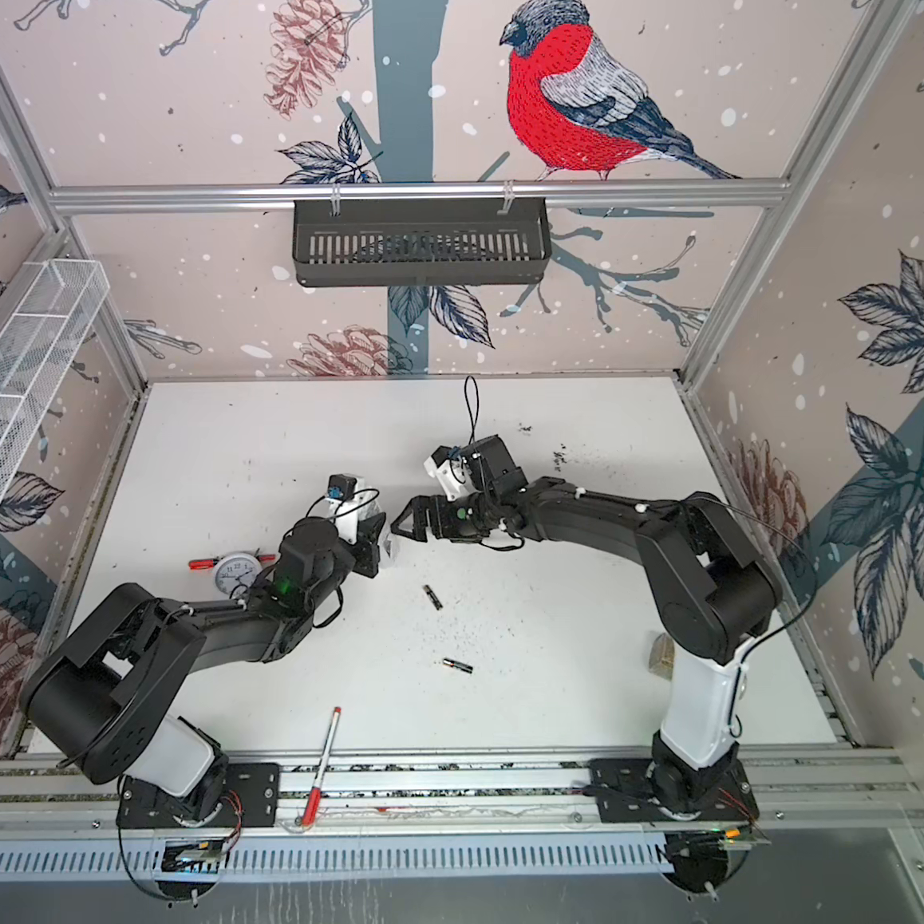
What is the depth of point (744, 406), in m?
1.098
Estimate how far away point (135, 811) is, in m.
0.737
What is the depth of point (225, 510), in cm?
106.7
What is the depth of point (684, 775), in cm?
64.8
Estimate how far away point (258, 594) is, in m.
0.685
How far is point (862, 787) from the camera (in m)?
0.756
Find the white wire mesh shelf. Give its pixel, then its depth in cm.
(27, 362), 84.4 cm
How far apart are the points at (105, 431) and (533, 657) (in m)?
0.932
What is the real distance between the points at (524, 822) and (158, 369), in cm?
108.0
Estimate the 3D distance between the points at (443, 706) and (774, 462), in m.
0.704
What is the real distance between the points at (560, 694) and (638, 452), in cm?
50.1
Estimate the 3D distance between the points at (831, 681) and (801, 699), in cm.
11.2
